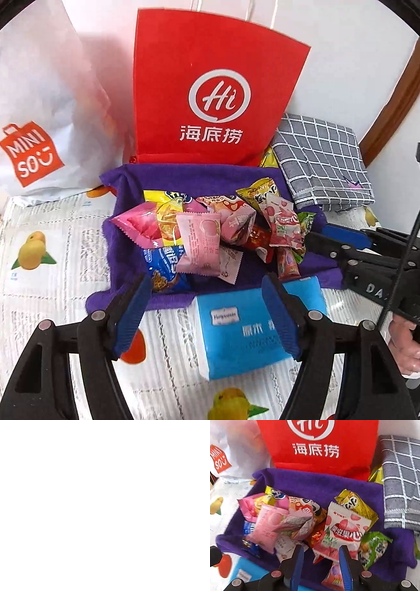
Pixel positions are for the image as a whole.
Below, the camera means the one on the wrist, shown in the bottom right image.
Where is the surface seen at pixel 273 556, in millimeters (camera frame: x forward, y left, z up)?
(212, 73, -86)

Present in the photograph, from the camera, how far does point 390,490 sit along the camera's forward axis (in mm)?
204

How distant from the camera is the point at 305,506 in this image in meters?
0.198

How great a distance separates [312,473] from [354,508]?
12.4 cm

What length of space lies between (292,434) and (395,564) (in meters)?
0.284

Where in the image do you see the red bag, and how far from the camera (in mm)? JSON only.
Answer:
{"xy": [319, 421], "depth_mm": 186}

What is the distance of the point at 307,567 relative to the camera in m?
0.199

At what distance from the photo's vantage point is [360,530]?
17.2 centimetres

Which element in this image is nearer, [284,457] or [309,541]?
[309,541]

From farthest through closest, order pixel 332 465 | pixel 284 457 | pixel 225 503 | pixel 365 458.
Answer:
pixel 225 503 > pixel 284 457 > pixel 332 465 > pixel 365 458

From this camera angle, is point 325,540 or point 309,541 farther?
point 309,541

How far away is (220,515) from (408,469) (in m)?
0.465

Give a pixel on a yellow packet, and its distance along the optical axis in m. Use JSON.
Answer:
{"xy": [376, 473], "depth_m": 0.254}

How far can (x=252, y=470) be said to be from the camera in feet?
1.025

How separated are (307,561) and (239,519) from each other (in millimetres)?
162

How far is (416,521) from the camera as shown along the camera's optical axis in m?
0.167

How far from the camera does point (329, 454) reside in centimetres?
23.7

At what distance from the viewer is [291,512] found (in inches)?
7.80

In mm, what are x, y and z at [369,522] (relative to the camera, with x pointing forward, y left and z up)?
(183, -79, -25)
